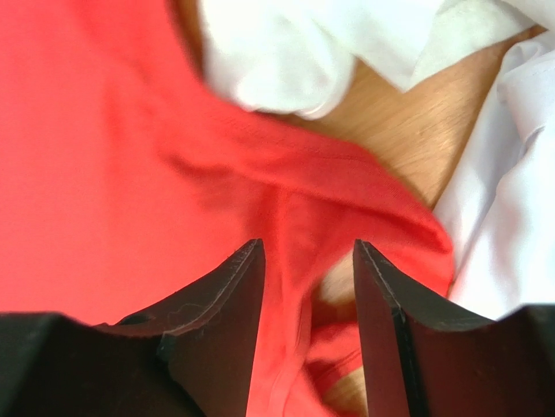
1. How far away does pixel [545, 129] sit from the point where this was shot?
I'd say 4.2 in.
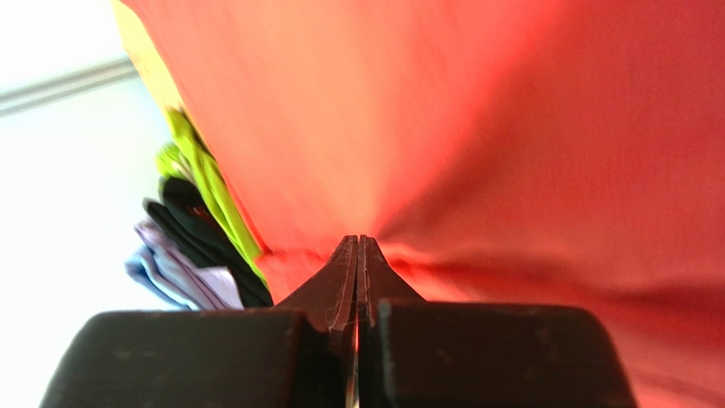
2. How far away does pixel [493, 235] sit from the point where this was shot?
I'd say 4.6 in.
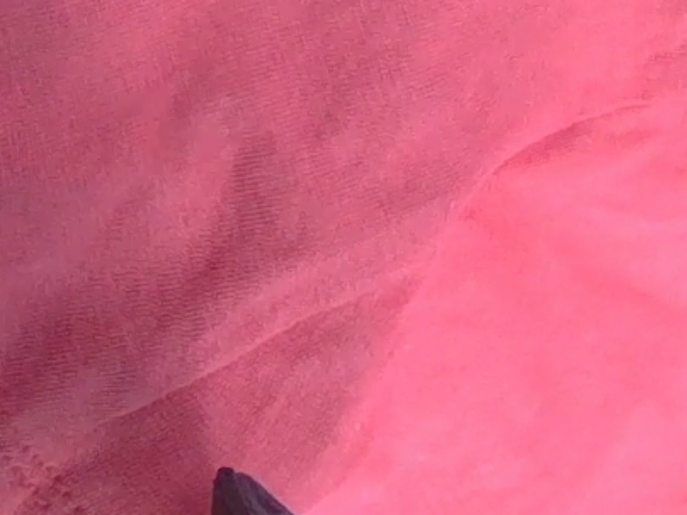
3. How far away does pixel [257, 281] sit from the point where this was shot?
I'd say 6.2 in.
